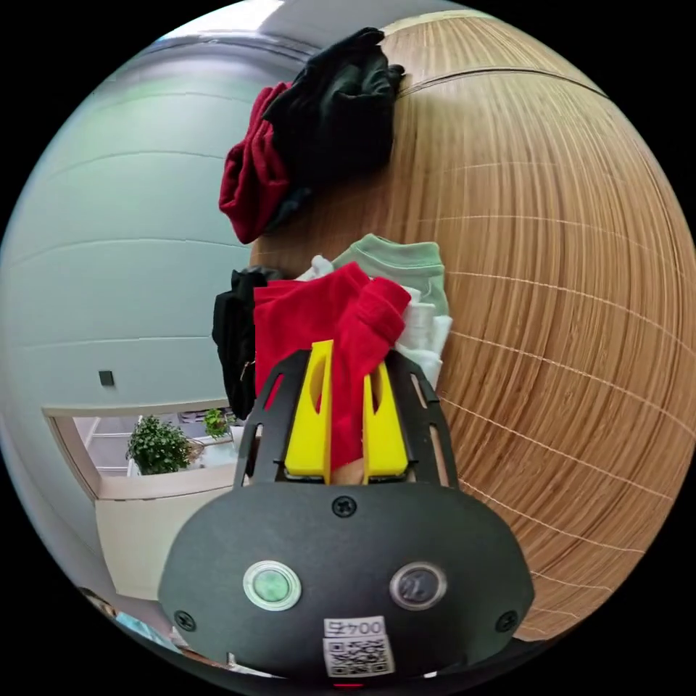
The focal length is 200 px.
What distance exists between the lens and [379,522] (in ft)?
0.133

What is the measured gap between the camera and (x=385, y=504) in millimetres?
44

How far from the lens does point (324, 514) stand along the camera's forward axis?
0.042m

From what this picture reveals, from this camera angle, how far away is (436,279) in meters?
0.112

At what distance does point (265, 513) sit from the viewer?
0.041 m

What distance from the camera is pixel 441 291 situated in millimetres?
110

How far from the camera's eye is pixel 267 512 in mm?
42

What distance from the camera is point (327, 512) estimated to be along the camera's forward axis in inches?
1.68
